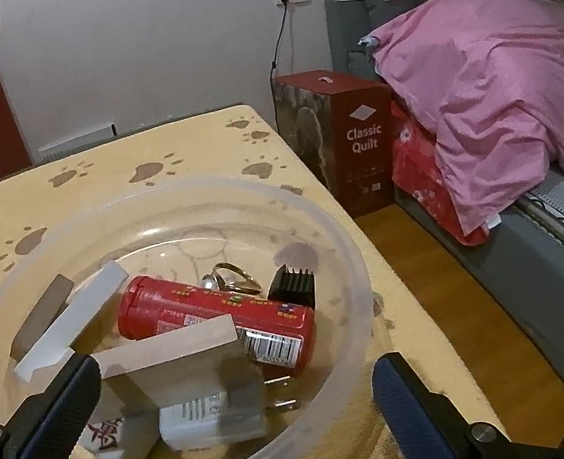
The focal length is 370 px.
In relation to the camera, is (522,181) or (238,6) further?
(238,6)

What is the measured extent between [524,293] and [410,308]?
949 millimetres

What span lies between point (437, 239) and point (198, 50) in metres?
1.276

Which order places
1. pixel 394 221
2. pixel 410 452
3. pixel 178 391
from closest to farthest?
pixel 410 452 → pixel 178 391 → pixel 394 221

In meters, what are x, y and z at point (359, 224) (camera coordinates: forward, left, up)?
(1.447, -0.306, 0.023)

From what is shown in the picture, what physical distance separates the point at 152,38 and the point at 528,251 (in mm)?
1618

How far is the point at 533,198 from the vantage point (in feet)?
2.796

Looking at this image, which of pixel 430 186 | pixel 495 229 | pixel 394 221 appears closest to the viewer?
pixel 495 229

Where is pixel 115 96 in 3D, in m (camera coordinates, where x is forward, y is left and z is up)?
(1.486, 0.737, 0.616)

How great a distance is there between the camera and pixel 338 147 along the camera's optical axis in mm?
1318

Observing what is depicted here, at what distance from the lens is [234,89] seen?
1.634 metres

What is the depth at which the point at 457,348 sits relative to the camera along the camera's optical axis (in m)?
0.927

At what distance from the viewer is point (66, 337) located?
16.5cm

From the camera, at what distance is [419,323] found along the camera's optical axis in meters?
0.187

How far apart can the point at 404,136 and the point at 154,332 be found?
4.449 ft

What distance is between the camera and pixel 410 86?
1.229m

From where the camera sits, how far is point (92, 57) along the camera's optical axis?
1.361 meters

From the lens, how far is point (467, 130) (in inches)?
38.48

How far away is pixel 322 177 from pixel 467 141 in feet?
2.039

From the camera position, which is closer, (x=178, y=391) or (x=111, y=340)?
(x=178, y=391)

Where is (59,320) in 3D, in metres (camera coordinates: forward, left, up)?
(0.168, 0.118, -0.048)

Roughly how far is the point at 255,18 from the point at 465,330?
1501mm
